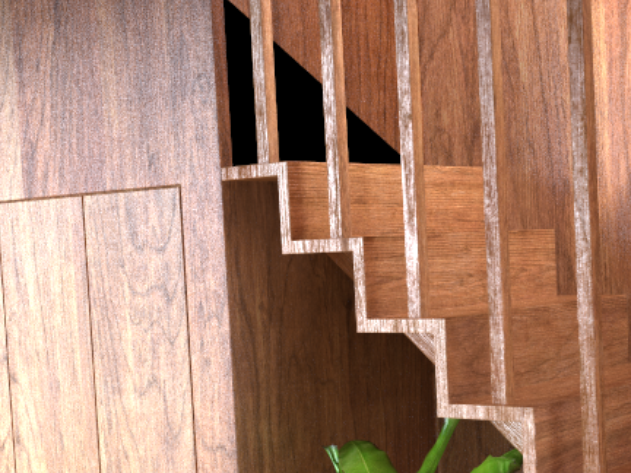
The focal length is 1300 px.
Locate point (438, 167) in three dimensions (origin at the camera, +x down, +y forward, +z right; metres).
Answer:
(-0.18, 3.37, 0.32)

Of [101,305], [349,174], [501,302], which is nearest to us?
[501,302]

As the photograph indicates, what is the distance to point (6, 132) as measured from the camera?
355 centimetres

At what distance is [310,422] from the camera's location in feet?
10.7

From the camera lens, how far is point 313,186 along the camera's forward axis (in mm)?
2980

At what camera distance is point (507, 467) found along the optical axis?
2.75 metres

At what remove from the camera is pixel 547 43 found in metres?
3.42

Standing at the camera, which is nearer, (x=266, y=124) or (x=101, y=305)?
(x=266, y=124)

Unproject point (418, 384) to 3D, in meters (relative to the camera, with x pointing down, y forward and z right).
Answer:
(0.42, 3.62, 0.29)

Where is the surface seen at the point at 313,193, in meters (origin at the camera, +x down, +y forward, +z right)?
(-0.10, 2.98, 0.00)

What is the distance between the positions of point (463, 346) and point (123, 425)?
102 centimetres

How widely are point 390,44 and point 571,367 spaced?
1.17 metres

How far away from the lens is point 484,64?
2618mm

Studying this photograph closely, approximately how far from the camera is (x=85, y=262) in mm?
3362

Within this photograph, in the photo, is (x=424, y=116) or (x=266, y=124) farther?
(x=424, y=116)

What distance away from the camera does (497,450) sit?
3.55 meters

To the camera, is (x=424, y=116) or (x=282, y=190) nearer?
(x=282, y=190)

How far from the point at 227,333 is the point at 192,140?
46 cm

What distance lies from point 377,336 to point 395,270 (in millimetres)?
643

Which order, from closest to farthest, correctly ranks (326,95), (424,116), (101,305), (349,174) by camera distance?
(326,95) < (349,174) < (101,305) < (424,116)

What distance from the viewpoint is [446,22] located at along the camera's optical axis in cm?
363

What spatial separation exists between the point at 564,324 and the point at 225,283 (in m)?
0.80

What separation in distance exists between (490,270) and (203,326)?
2.61 ft
